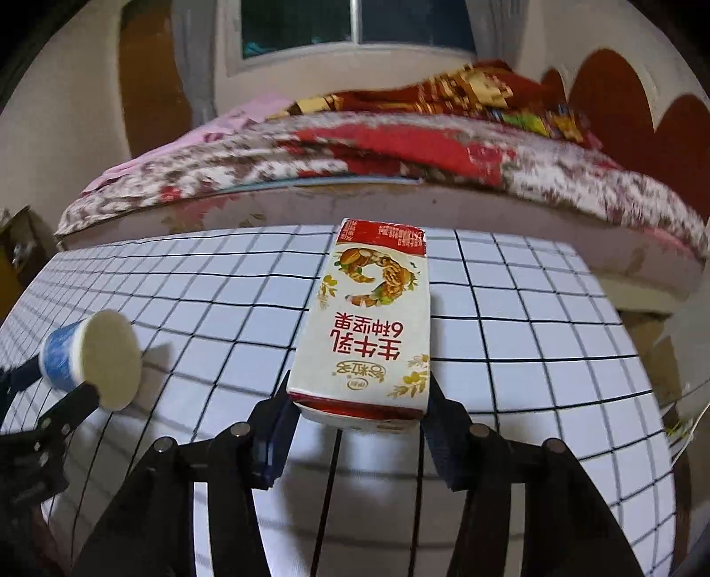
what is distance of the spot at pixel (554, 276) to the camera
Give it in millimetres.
I'd estimate 226mm.

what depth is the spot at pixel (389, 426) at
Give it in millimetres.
Depth: 101mm.

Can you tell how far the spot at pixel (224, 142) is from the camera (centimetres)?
Around 33.2cm.

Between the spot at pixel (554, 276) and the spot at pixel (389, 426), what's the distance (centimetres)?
Around 24.0cm.

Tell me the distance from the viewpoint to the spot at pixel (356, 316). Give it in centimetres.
That's 10.9cm.

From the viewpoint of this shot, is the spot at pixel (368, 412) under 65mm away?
no

